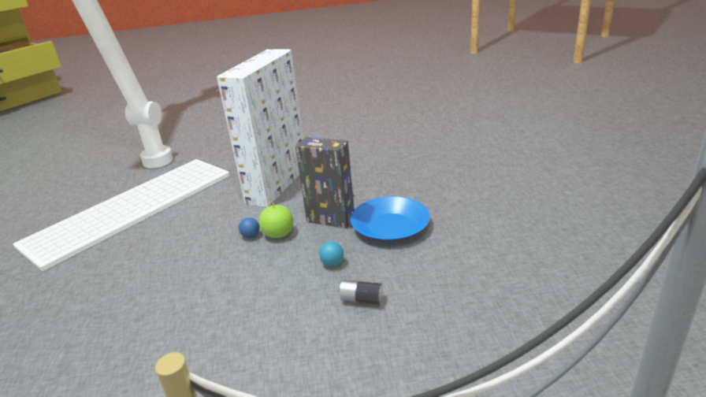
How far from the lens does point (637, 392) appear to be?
18.94 inches

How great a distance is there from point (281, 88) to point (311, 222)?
0.292m

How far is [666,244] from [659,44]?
1814 mm

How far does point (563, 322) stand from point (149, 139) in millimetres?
1117

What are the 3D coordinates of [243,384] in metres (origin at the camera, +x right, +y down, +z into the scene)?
(-0.145, 0.246, 0.677)

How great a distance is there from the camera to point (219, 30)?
2.744 m

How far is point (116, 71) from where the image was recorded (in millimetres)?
1139

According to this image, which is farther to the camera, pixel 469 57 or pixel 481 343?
pixel 469 57

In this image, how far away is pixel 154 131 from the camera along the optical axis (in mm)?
1260

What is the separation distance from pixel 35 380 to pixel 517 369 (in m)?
0.660

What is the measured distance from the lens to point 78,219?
106.0cm

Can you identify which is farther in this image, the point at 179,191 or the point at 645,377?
the point at 179,191

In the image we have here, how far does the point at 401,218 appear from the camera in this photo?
0.986 metres

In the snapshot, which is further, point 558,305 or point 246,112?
point 246,112

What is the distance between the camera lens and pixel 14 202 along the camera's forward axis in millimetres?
1186

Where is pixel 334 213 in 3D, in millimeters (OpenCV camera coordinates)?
(-35, 28, 970)

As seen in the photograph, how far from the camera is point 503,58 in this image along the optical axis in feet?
6.112

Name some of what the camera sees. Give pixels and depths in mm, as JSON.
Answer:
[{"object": "battery", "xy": [361, 291], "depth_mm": 775}, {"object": "box", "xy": [325, 181], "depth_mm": 940}, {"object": "keyboard", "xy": [117, 214], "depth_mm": 1064}, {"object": "ball", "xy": [249, 228], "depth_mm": 953}]
